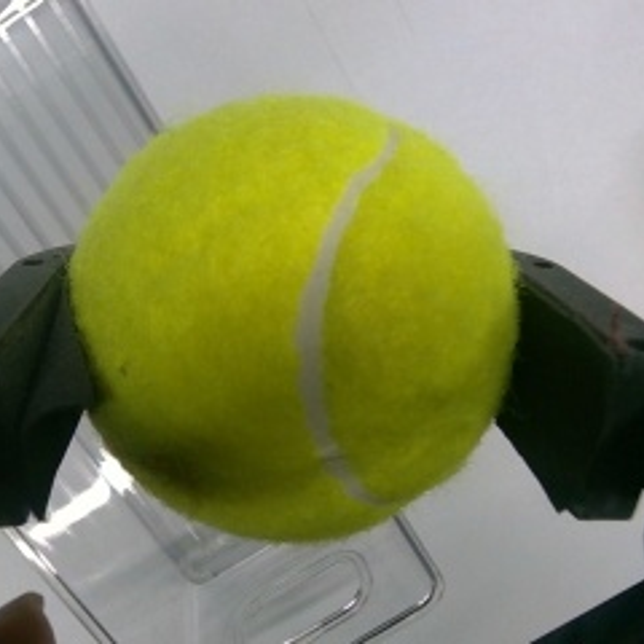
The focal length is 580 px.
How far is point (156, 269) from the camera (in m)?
0.080
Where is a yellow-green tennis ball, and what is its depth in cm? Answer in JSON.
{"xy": [293, 293], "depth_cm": 7.5}
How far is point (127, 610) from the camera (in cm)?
25.7
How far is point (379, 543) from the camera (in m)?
0.263
